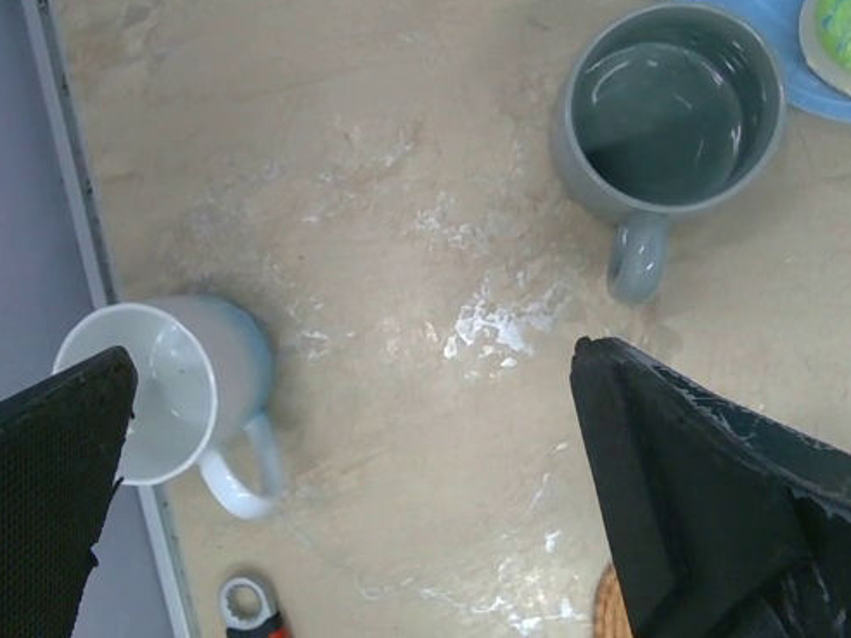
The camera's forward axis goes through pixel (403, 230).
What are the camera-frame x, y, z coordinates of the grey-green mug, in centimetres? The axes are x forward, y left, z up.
(38.8, -14.0, 6.3)
